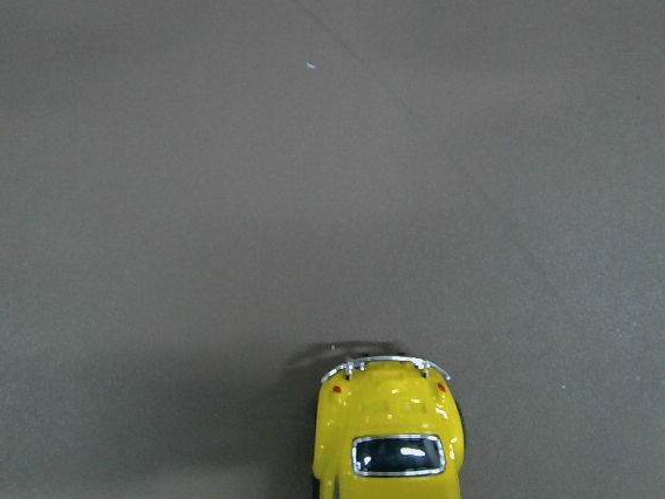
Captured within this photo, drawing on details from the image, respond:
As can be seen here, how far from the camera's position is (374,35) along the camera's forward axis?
0.18 m

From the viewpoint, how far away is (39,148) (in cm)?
17.6

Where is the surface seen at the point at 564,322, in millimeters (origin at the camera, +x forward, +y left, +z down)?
(189, -82, 26)

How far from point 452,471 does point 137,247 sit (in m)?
0.12

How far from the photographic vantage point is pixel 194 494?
0.603 feet

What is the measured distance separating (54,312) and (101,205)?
0.04 metres

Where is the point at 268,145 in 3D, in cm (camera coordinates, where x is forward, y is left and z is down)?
(18.0, 2.1, -3.5)

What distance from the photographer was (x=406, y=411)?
0.491 ft

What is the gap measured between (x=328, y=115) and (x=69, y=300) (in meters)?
0.10

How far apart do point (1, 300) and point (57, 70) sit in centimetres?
7.7

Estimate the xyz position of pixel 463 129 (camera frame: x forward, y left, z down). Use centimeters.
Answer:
(18.4, -4.5, -4.1)

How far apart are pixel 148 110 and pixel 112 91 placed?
13 mm

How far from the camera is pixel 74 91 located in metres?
0.18

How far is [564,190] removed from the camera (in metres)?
0.19

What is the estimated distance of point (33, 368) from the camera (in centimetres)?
17.9

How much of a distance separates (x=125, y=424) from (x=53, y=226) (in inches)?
2.74

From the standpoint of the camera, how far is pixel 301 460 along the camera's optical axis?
18.5 centimetres

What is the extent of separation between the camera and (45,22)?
17.4 cm
